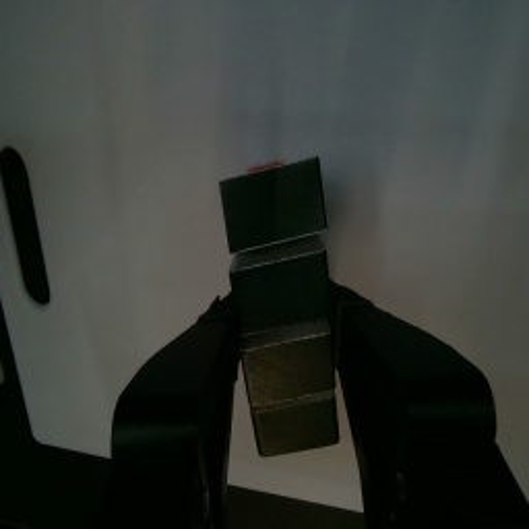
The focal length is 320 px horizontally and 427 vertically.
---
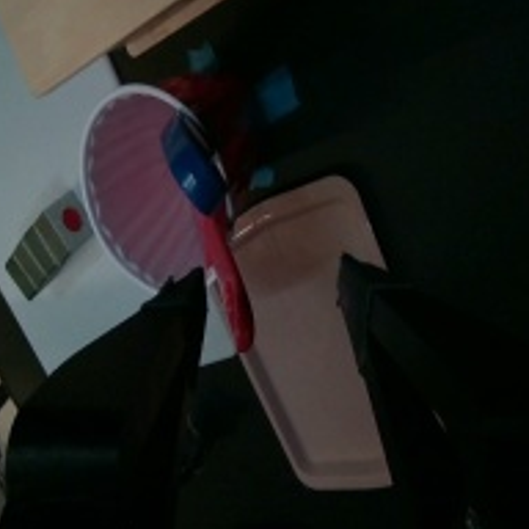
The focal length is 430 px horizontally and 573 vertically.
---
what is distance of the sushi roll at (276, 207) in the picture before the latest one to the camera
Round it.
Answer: 11 cm.
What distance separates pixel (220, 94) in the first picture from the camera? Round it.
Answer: 16 cm.
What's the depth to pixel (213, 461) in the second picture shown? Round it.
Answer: 47 cm.
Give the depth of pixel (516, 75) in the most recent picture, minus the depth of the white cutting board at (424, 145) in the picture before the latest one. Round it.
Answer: 11 cm.
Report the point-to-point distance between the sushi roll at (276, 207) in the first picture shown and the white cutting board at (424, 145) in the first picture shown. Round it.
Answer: 8 cm.
